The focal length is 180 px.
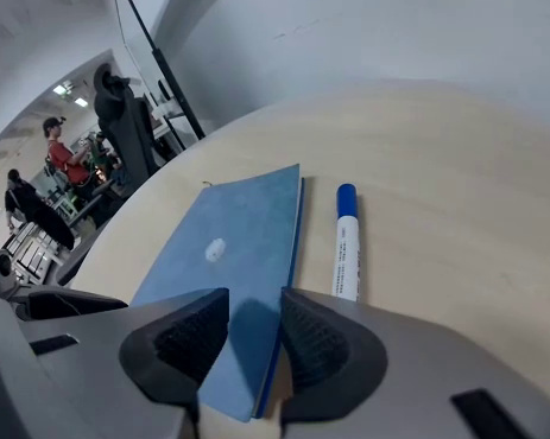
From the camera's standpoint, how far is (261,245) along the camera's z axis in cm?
14.8

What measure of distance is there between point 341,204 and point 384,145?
13.6 cm

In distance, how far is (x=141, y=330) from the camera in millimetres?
47

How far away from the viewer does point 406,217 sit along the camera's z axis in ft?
0.440

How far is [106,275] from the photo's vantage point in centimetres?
19.5

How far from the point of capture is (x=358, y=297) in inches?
4.25

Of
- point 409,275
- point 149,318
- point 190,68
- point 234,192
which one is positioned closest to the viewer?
point 149,318

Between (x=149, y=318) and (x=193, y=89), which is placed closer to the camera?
(x=149, y=318)

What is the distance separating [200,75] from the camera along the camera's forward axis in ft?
3.536

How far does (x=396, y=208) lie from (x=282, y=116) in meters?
0.398

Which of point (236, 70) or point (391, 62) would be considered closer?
point (391, 62)

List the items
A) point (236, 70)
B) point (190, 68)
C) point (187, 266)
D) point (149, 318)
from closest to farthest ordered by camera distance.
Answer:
point (149, 318)
point (187, 266)
point (236, 70)
point (190, 68)

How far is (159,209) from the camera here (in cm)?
27.9

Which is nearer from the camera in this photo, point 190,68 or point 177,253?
point 177,253

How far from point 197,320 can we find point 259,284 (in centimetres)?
5.8

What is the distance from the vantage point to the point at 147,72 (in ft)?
3.933

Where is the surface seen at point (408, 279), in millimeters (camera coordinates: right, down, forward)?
(88, 41, 105)

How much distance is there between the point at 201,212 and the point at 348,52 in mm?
719

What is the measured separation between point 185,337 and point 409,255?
0.465ft

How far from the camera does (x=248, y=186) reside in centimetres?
21.2

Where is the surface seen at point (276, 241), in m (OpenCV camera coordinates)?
(0.001, 0.018, 0.146)

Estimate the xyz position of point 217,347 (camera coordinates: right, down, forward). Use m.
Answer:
(-0.030, 0.075, 0.090)

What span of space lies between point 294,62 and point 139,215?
0.840 metres
